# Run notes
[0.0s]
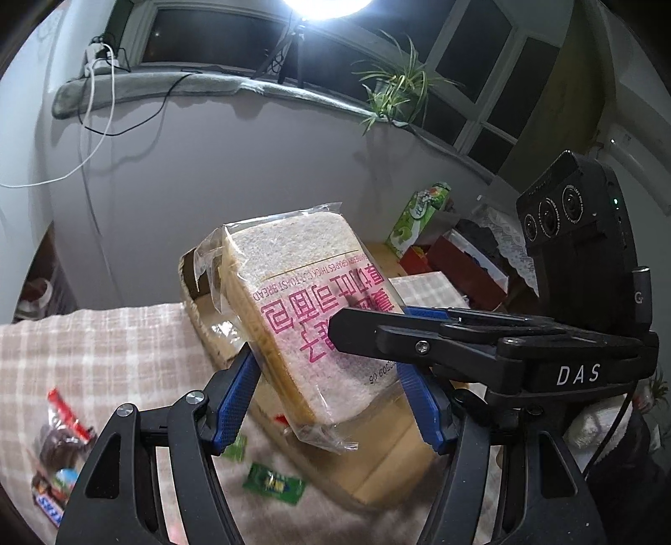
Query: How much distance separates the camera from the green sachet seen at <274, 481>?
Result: ~0.145 metres
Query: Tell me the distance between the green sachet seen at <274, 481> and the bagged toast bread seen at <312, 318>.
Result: ~0.142 metres
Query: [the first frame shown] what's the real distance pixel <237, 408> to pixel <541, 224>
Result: ~0.169 metres
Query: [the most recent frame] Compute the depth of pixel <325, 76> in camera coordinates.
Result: ~0.483 metres
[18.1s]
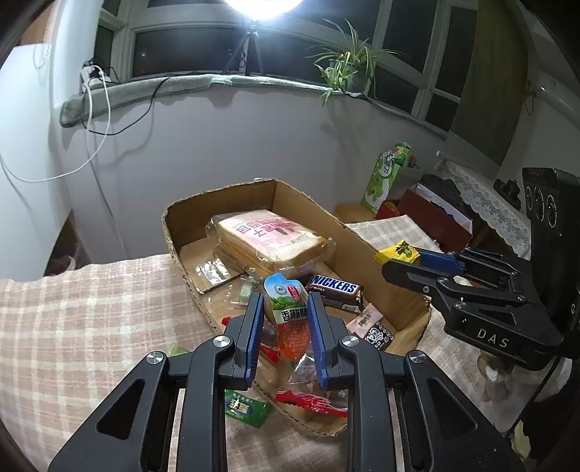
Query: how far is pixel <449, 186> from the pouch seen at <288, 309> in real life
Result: ~1.140 metres
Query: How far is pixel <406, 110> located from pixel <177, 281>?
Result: ~2.131 metres
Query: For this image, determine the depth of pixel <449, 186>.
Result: ~0.856 metres
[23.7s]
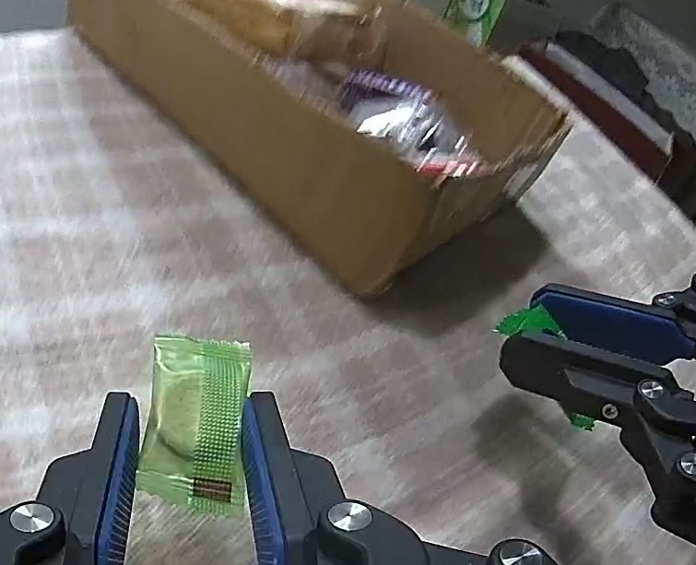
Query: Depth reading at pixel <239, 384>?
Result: ~0.123 metres
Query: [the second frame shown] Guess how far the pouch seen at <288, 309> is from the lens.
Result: ~0.106 metres
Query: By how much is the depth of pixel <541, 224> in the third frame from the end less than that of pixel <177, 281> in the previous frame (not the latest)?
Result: 0.116 metres
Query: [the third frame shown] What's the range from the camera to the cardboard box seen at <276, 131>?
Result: ~0.204 metres
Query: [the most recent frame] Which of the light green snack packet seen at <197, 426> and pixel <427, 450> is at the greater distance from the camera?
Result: pixel <427, 450>
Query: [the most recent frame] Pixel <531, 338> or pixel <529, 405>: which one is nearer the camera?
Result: pixel <531, 338>
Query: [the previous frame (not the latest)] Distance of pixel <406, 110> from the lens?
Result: ~1.521 metres
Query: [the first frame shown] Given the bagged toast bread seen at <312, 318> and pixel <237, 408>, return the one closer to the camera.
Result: pixel <237, 408>
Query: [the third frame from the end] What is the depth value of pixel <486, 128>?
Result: ~1.529 metres
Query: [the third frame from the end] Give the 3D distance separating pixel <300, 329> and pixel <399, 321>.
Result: ~0.042 metres
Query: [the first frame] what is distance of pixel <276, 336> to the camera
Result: ~0.103 metres
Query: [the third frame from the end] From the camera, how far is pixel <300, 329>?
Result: ~0.109 metres
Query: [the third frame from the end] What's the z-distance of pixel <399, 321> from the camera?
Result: ~0.094 metres
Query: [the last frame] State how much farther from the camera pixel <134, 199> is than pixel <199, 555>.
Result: ~0.077 metres
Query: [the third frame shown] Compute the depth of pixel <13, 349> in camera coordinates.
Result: ~0.146 metres
